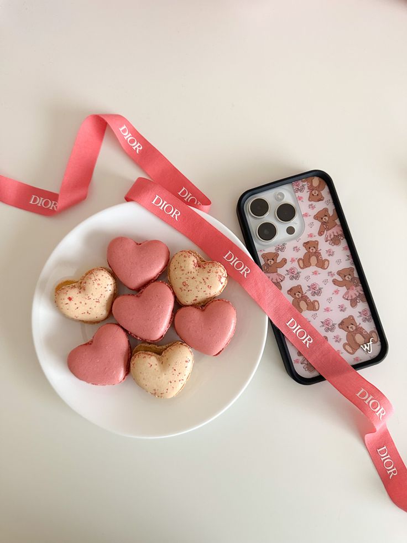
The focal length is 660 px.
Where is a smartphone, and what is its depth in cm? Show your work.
Position in the image: (313, 268)
Edge pixels: (275, 181), (356, 367)
Apparent span = sqrt((356 - 275)^2 + (367 - 181)^2) = 203 px
Actual span ≈ 15.7 cm
Distance = focal length * actual span / apparent span = 660 * 15.7 / 203 = 51.0 cm
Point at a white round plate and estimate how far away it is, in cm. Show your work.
Position in the image: (126, 394)
Edge pixels: (55, 248), (218, 414)
Apparent span = sqrt((218 - 55)^2 + (414 - 248)^2) = 233 px
Actual span ≈ 16.9 cm
Distance = focal length * actual span / apparent span = 660 * 16.9 / 233 = 47.9 cm
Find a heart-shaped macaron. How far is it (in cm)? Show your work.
Position in the image: (102, 357)
Edge pixels: (75, 376), (127, 337)
Apparent span = sqrt((127 - 75)^2 + (376 - 337)^2) = 65 px
Actual span ≈ 4.6 cm
Distance = focal length * actual span / apparent span = 660 * 4.6 / 65 = 46.7 cm
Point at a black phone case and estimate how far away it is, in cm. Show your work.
Position in the image: (354, 263)
Edge pixels: (285, 178), (354, 367)
Apparent span = sqrt((354 - 285)^2 + (367 - 178)^2) = 201 px
Actual span ≈ 15.6 cm
Distance = focal length * actual span / apparent span = 660 * 15.6 / 201 = 51.2 cm
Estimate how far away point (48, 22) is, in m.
0.524
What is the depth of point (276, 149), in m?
0.532
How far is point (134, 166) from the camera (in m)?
0.522
